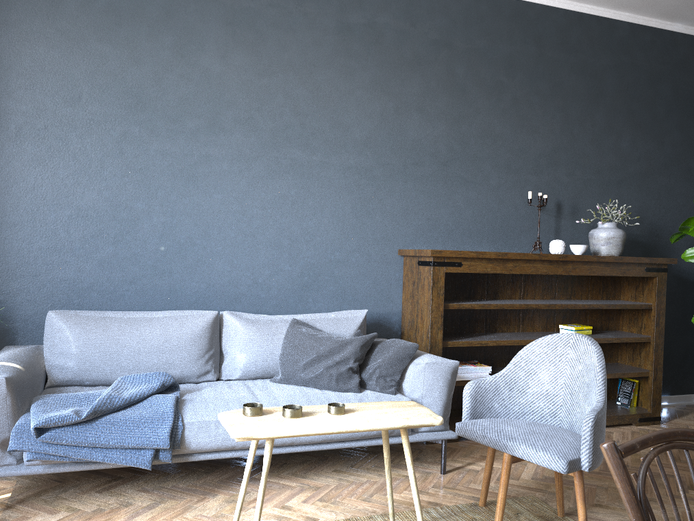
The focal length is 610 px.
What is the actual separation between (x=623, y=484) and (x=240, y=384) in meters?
2.41

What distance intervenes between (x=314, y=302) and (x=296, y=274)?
0.70ft

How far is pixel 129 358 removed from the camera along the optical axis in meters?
3.06

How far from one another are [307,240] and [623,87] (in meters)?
2.74

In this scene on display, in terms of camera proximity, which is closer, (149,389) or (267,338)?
(149,389)

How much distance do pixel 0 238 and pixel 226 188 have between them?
123 cm

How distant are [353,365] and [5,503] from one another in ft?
5.51

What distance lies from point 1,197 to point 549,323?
357cm

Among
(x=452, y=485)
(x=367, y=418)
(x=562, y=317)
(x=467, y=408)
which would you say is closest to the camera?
(x=367, y=418)

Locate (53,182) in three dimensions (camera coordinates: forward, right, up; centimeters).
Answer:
(330, -159, 43)

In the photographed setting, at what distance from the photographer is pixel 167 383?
2.85m

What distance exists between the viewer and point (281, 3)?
12.2 ft

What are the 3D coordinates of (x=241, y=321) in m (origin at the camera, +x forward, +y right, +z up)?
(3.32, -0.58, -0.34)

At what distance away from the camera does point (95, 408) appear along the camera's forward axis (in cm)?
252

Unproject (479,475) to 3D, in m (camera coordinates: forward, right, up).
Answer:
(3.14, 0.69, -1.12)

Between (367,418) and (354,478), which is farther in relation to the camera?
(354,478)

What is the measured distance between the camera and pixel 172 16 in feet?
11.5

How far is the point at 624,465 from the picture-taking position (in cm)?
106

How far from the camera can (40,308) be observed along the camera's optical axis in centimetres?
329

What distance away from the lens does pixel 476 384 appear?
273cm

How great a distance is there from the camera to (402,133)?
4000mm

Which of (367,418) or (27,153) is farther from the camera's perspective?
(27,153)

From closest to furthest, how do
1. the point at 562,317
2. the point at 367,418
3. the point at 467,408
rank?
1. the point at 367,418
2. the point at 467,408
3. the point at 562,317
